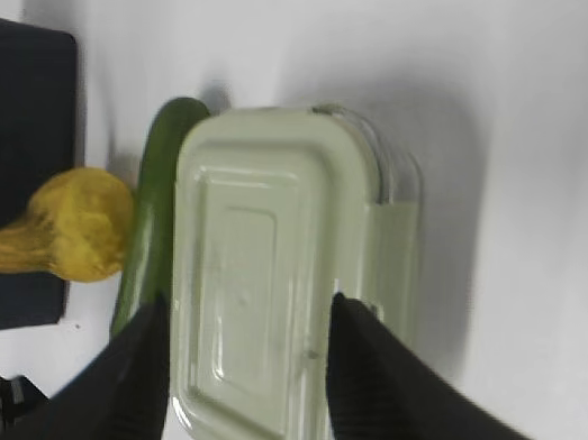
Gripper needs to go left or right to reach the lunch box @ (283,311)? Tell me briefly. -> Right, judging by the image.
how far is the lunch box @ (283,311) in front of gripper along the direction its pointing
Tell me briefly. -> Estimated 5.8 cm.
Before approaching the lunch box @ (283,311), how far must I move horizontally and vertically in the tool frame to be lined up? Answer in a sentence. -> It's 1.3 cm right and 3.2 cm down.
